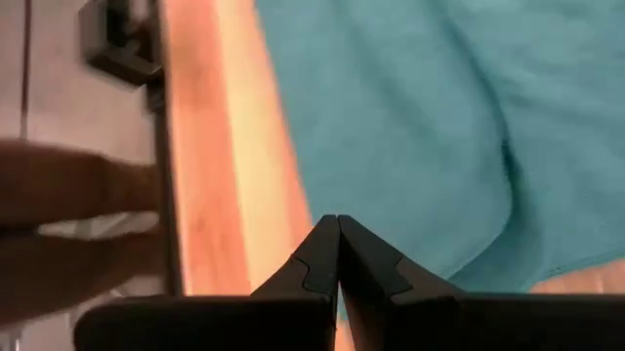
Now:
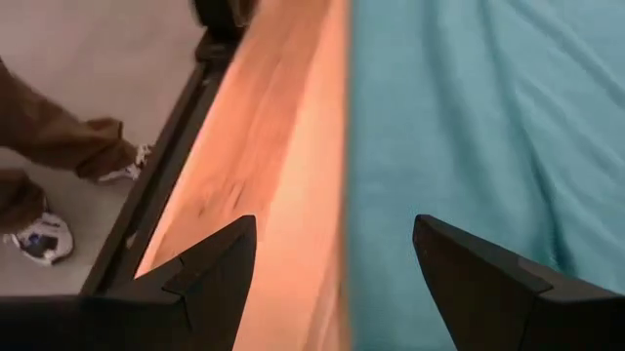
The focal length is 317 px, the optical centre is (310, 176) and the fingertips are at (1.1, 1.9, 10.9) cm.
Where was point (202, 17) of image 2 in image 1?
[133, 83]
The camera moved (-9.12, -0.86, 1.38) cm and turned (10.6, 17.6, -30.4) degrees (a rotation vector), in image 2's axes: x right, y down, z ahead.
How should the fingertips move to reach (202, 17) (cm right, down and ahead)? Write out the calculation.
Same point in image 1: (133, 83)
Lens distortion: small
Without the rotation = (133, 83) rotated by (-10.6, -17.6, 30.4) degrees = (74, 15)
Disparity in x = 74 - 202 = -128 px
Pixels from centre = 74 - 310 = -236 px
Depth = (focal length · move right - pixels from centre · move ahead) / disparity = (317 · (-9.12) - (-236) · 1.38) / (-128) = (-2891.04 - (-325.68)) / (-128) = -2565.36 / (-128) = 20.0 cm
Right of the camera ≈ -6.8 cm
Down from the camera ≈ -10.2 cm
Offset = (right, down, depth) - fingertips = (-6.8, -10.2, 20.0) - (1.1, 1.9, 10.9) = (-7.9, -12.1, 9.1) cm
Between the fingers? no
